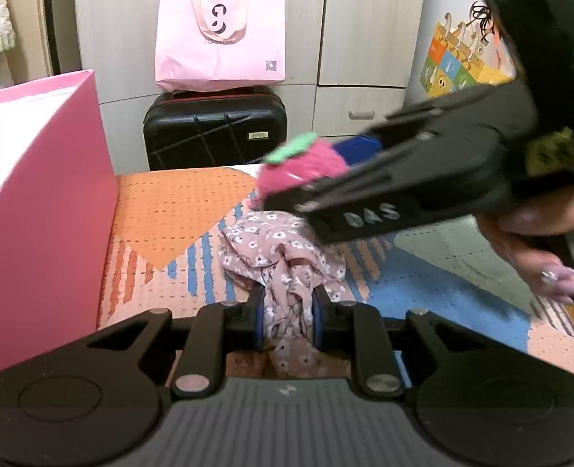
1. Depth of the spot at (261, 45) from the viewer? Roughly is fine. Reply in plain English.
Looking through the camera, the spot at (261, 45) is about 68 cm away.
2. Is the spot at (19, 183) or the spot at (69, 180) the nearer one? Reply in plain English.
Between the spot at (19, 183) and the spot at (69, 180), the one that comes first in depth is the spot at (19, 183).
3. Which one is closer up, the spot at (214, 324) or the spot at (285, 166)? Reply in plain English.
Weighing the spot at (214, 324) against the spot at (285, 166) for camera distance, the nearer is the spot at (214, 324).
4. Which one is deeper in the image, the spot at (562, 264) or the spot at (449, 242)? Reply in plain English.
Comparing the spot at (562, 264) and the spot at (449, 242), the more distant object is the spot at (449, 242).
